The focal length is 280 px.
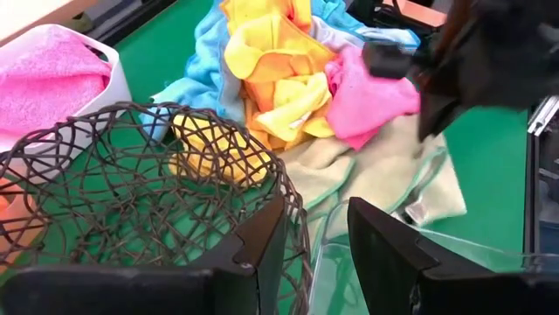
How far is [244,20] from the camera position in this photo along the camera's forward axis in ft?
1.293

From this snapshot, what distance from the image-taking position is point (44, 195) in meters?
0.343

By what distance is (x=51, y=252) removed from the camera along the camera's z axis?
0.304 meters

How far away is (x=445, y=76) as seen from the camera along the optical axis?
0.254 m

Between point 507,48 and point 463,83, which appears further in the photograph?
point 463,83

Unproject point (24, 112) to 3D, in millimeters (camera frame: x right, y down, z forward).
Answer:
(-325, -61, 352)

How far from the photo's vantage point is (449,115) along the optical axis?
0.285 metres

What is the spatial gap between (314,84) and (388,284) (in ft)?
1.080

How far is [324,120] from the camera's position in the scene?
37.8cm

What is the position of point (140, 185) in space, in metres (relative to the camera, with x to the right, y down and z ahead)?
(-0.183, 0.032, 0.364)

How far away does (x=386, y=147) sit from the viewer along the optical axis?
0.394 meters

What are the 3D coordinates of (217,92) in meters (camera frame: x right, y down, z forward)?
(-0.089, -0.095, 0.394)

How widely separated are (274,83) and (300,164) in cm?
11.0

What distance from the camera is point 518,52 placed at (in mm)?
203

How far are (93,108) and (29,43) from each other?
0.129 metres

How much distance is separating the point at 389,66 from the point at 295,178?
0.538 ft

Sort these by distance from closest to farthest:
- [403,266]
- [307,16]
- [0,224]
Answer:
[403,266] → [0,224] → [307,16]

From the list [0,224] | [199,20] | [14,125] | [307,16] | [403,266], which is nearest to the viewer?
[403,266]

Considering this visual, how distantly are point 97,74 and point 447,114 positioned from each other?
17.42 inches

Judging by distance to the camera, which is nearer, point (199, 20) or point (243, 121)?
point (243, 121)

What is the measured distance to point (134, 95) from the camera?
44.9 centimetres

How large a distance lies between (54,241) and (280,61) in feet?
1.093

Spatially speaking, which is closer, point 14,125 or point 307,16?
point 14,125
